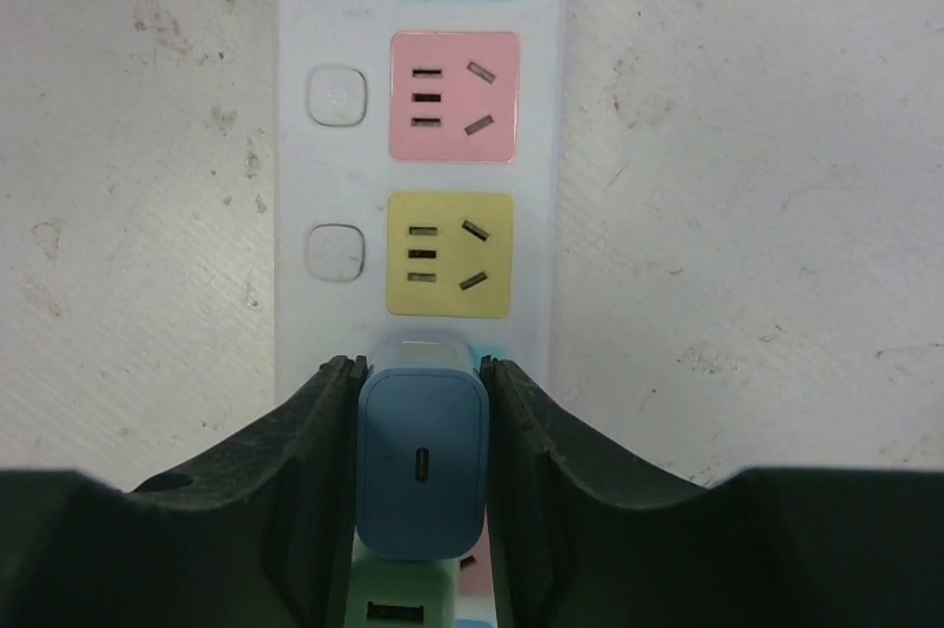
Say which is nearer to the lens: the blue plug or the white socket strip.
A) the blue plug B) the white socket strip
A)

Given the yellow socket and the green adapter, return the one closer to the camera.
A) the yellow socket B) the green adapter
B)

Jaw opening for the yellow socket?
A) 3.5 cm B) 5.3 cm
A)

